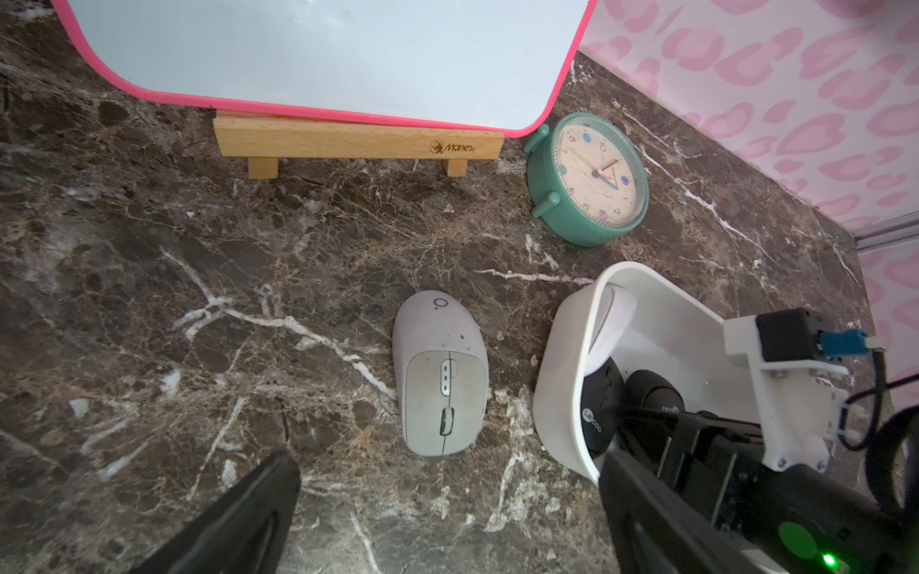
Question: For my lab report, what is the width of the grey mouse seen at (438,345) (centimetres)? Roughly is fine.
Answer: 6

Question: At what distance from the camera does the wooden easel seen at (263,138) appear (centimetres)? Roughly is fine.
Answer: 19

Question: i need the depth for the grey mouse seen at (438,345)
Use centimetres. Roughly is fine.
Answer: 21

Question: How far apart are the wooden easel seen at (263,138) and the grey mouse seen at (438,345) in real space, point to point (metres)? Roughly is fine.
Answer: 0.16

